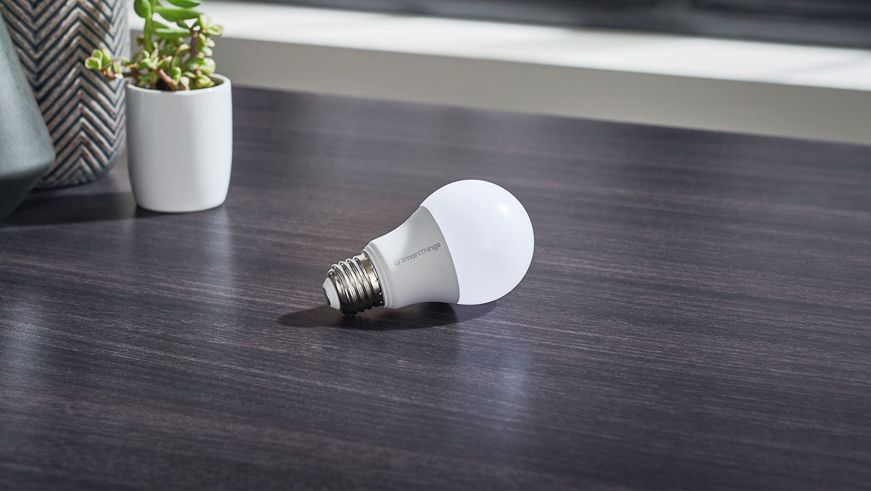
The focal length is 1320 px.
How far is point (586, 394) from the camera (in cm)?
59.3
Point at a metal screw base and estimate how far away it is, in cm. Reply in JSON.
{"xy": [356, 283], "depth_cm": 65.0}
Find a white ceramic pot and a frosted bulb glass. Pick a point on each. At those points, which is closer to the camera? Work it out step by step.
White ceramic pot: pixel (180, 146), depth ≈ 78.0 cm
Frosted bulb glass: pixel (440, 254), depth ≈ 64.8 cm
Comparison: 64.8 < 78.0
Closer: frosted bulb glass
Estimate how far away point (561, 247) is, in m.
0.758
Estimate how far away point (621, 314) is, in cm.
67.0
